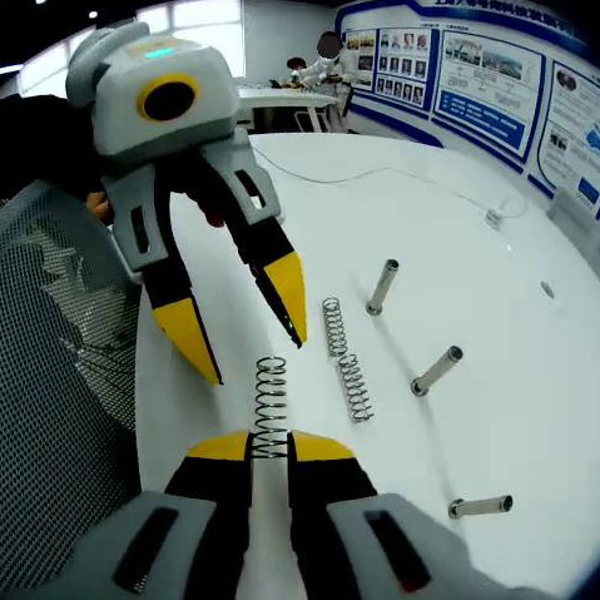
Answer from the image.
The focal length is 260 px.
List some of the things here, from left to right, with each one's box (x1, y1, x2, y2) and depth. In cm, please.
silver metal pin: [366, 259, 400, 316], 22.7 cm
silver metal pin: [411, 346, 463, 397], 17.9 cm

